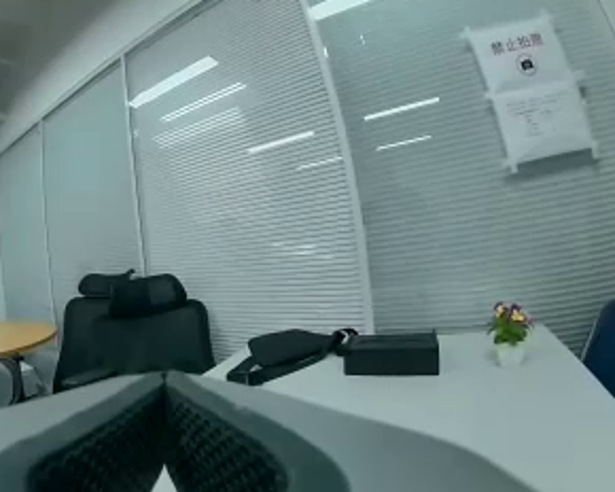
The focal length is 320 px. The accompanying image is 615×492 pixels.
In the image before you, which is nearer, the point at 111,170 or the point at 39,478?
the point at 39,478

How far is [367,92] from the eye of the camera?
3.724 feet

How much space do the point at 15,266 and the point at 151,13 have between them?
2.40m

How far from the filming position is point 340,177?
118.7 centimetres

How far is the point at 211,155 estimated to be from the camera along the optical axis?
1.34 metres

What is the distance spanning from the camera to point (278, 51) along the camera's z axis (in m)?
1.21

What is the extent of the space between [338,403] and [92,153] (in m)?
1.84

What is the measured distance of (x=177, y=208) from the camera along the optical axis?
140.8 centimetres

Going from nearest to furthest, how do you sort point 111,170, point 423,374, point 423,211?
point 423,374 < point 423,211 < point 111,170

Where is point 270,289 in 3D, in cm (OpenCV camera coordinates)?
(-14.1, 17.3, 129.4)

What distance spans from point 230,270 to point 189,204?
36.1 centimetres

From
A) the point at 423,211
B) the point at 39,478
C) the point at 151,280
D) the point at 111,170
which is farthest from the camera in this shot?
the point at 111,170

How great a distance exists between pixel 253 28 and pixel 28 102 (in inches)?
84.45

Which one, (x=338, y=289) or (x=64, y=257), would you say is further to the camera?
(x=64, y=257)

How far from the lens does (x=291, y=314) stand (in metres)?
1.27

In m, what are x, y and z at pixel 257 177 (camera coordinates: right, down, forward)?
(-0.190, -0.277, 1.282)

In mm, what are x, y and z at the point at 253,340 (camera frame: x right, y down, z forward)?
(-163, 310, 1042)

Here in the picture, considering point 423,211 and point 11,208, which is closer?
point 423,211

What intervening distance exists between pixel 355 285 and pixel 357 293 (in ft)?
0.10

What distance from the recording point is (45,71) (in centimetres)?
169.9

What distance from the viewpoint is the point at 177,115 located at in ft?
4.52

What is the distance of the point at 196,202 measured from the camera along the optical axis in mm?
1374

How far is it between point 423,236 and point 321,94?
0.61 metres
